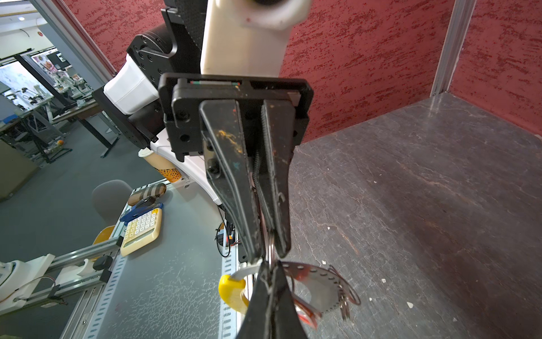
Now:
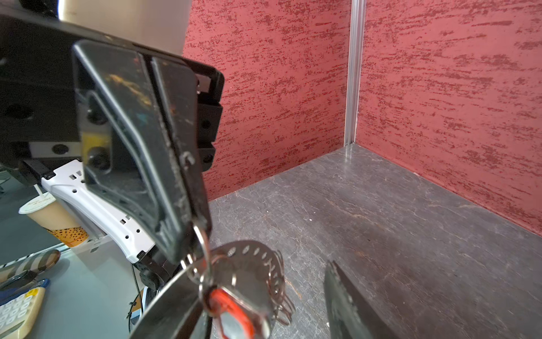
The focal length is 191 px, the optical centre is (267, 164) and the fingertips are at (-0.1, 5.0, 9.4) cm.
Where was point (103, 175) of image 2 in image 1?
[215, 178]
